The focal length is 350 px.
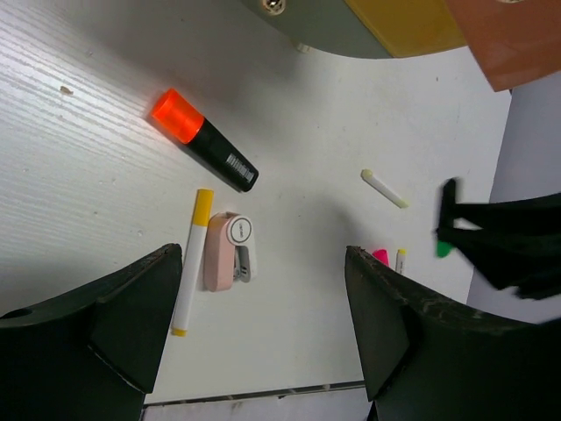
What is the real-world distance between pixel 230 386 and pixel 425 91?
19.22 inches

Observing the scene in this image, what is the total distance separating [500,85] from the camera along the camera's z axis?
0.669 feet

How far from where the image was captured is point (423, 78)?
514mm

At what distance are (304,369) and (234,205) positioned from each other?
9.00 inches

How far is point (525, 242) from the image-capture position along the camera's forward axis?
27.9cm

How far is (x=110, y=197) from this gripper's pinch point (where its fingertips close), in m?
0.144

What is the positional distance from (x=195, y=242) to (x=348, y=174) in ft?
0.715

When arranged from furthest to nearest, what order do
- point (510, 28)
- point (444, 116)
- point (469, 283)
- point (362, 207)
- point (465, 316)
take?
point (469, 283), point (444, 116), point (362, 207), point (510, 28), point (465, 316)

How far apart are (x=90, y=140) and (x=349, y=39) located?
0.681 ft

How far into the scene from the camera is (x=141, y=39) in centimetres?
23.9

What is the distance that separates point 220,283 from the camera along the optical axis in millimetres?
284

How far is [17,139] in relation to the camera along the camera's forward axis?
0.658 ft

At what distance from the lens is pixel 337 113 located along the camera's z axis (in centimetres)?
39.1

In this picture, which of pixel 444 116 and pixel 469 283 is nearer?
pixel 444 116

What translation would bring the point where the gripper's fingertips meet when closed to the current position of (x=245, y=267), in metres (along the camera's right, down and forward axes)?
(-0.019, 0.030, 0.153)

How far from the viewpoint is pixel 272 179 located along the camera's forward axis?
0.338 meters

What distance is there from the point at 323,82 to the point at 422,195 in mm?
291

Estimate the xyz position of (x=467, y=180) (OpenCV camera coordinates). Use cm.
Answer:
(39.0, -6.8, 68.8)

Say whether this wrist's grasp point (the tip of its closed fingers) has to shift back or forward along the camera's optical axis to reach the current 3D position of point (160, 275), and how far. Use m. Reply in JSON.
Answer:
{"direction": "back", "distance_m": 0.027}

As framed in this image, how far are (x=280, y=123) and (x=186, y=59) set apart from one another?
107 millimetres

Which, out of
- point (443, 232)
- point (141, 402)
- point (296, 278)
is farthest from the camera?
point (296, 278)

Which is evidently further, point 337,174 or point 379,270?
point 337,174

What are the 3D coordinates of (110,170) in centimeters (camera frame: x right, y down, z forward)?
(-11.3, -3.0, 23.8)

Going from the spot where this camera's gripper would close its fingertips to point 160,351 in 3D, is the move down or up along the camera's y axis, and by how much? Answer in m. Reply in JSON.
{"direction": "down", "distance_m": 0.033}

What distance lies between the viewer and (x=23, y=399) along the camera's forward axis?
61 mm

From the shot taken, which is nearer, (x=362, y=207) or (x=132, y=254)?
(x=132, y=254)

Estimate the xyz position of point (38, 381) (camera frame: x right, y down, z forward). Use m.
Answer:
(-0.043, 0.031, 0.062)
